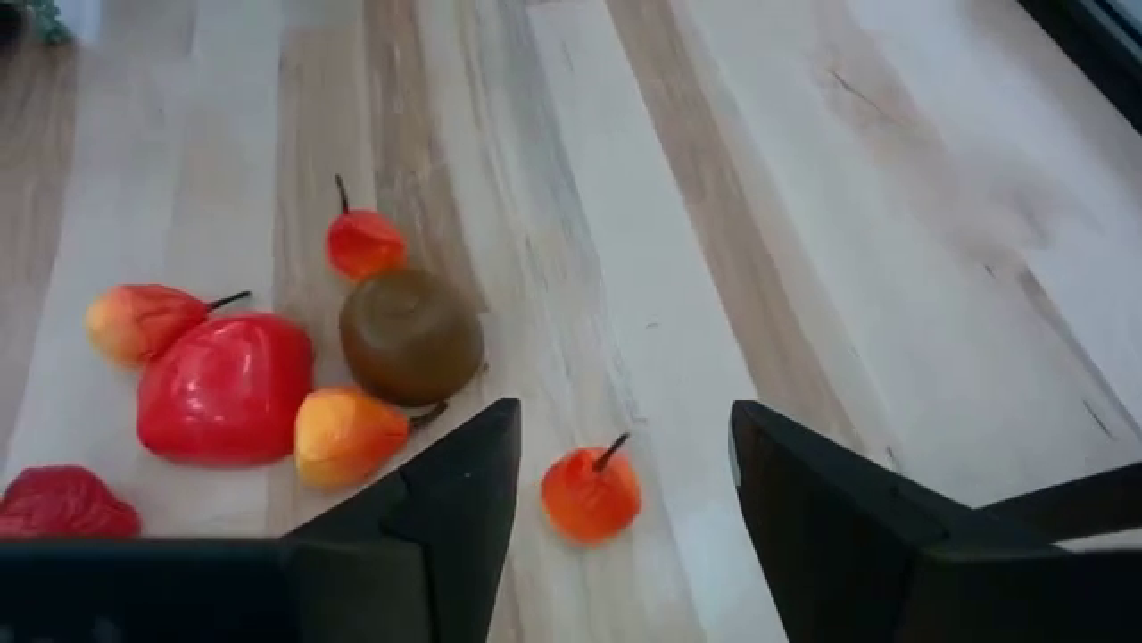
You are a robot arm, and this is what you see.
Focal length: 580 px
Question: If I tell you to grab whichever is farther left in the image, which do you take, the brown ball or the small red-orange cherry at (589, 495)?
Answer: the brown ball

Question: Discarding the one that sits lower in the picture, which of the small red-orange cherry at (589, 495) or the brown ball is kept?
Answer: the brown ball

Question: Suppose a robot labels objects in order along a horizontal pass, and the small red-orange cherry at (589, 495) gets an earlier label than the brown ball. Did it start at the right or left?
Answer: right

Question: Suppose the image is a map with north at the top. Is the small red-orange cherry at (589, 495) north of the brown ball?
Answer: no

